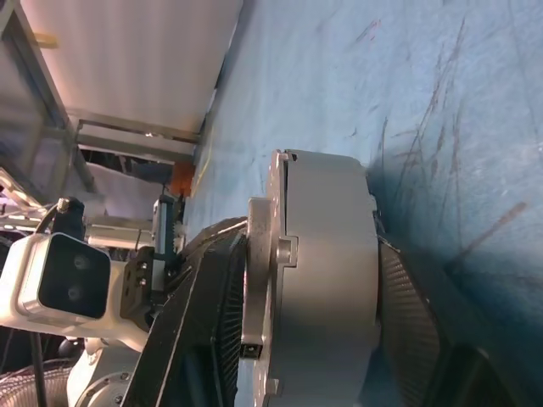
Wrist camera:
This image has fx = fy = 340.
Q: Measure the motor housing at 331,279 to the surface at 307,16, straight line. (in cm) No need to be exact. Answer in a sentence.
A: The distance separating the motor housing at 331,279 and the surface at 307,16 is roughly 24 centimetres.
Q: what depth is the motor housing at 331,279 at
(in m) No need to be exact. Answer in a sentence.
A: The motor housing at 331,279 sits 0.09 metres from the camera.
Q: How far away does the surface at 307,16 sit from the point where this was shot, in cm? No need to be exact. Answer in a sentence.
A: The surface at 307,16 appears at a camera distance of 26 centimetres.
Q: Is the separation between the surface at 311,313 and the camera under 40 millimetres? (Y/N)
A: N
